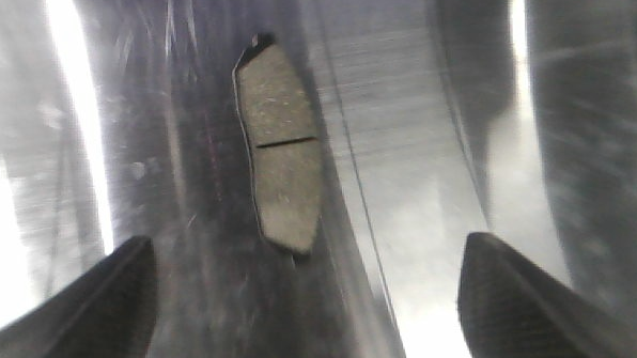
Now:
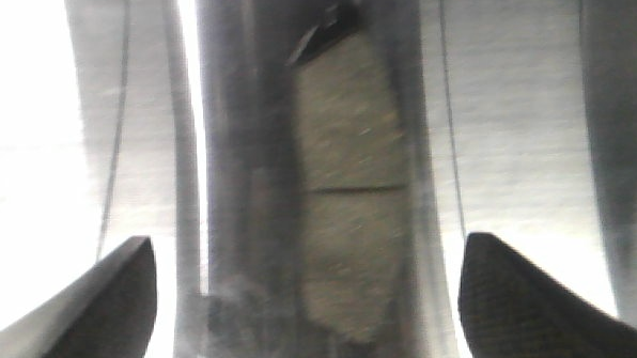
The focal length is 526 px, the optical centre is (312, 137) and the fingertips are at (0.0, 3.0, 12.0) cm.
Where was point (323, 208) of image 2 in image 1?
[265, 157]
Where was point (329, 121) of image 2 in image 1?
[262, 99]
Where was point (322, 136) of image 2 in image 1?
[259, 109]
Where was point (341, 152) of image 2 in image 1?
[272, 118]
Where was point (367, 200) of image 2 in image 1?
[293, 148]
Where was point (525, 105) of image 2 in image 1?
[389, 83]
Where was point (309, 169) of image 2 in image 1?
[254, 131]
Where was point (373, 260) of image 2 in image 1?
[303, 189]
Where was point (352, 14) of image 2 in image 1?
[267, 38]
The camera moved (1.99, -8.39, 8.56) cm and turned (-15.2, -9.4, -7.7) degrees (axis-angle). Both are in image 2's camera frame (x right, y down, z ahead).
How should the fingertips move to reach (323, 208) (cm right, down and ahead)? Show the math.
Same point in image 1: (265, 157)
Lens distortion: small
With the camera's turn undone = (265, 157) rotated by (15.2, 9.4, 7.7) degrees = (359, 15)
Shift in y = 15 − 208 = -193 px
Pixels from centre = 15 − 137 = -122 px
Depth = (focal length × move down − pixels from centre × move ahead) ÷ shift = (526 × (-8.39) − (-122) × 8.56) ÷ (-193) = (-4413.14 − (-1044.32)) ÷ (-193) = -3368.82 ÷ (-193) = 17.5 cm
Right of the camera = (x − centre x) × depth ÷ focal length = (323 − 312) × 17.5 ÷ 526 = 0.4 cm
Down from the camera = (y − centre y) × depth ÷ focal length = (208 − 137) × 17.5 ÷ 526 = 2.4 cm
From the fingertips = (right, down, depth) − fingertips = (0.4, 2.4, 17.5) − (0.0, 3.0, 12.0) = (0.4, -0.6, 5.5) cm
Is that point where the fingertips would close? no
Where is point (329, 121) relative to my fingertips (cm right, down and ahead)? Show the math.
Same point in image 1: (262, 99)
Lens distortion: small
With the camera's turn undone = (262, 99) rotated by (15.2, 9.4, 7.7) degrees = (364, -48)
Shift in y = -48 − 121 = -169 px
Pixels from centre = -48 − 137 = -185 px
Depth = (focal length × move down − pixels from centre × move ahead) ÷ shift = (526 × (-8.39) − (-185) × 8.56) ÷ (-169) = (-4413.14 − (-1583.6)) ÷ (-169) = -2829.54 ÷ (-169) = 16.7 cm
Right of the camera = (x − centre x) × depth ÷ focal length = (329 − 312) × 16.7 ÷ 526 = 0.5 cm
Down from the camera = (y − centre y) × depth ÷ focal length = (121 − 137) × 16.7 ÷ 526 = -0.5 cm
From the fingertips = (right, down, depth) − fingertips = (0.5, -0.5, 16.7) − (0.0, 3.0, 12.0) = (0.5, -3.5, 4.7) cm
Is that point where the fingertips would close? no
